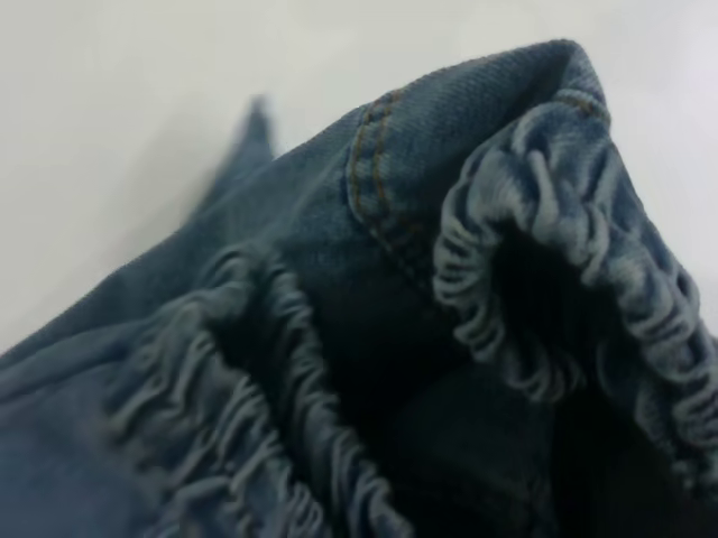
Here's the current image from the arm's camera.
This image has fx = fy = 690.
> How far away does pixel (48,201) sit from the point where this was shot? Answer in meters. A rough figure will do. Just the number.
0.35
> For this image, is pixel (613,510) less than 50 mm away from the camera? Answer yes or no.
No
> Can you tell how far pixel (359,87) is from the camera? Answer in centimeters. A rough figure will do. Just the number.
41
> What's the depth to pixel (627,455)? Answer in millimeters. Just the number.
100
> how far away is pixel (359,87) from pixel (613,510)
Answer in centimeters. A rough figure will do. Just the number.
35
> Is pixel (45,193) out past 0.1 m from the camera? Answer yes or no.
Yes
